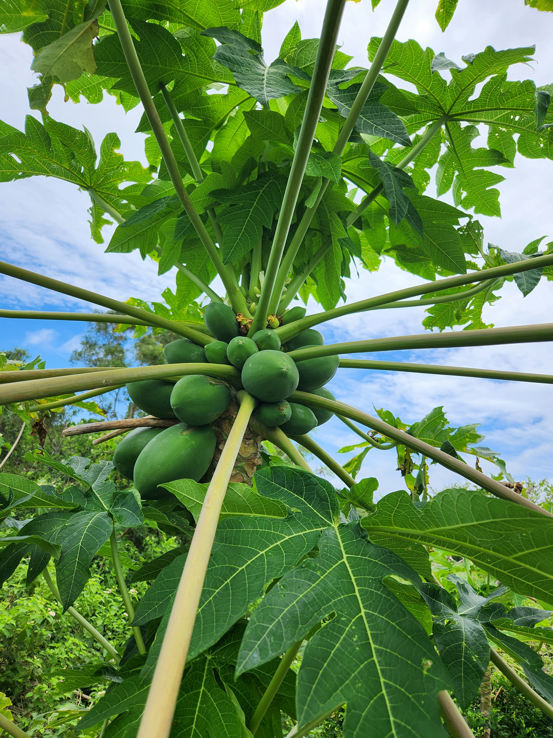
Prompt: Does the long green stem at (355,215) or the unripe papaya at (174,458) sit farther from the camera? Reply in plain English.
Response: The more distant is the long green stem.

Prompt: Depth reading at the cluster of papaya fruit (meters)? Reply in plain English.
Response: It's roughly 1.088 m from the lens.

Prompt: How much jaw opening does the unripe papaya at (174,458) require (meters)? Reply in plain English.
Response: I'd put it at 0.119 m.

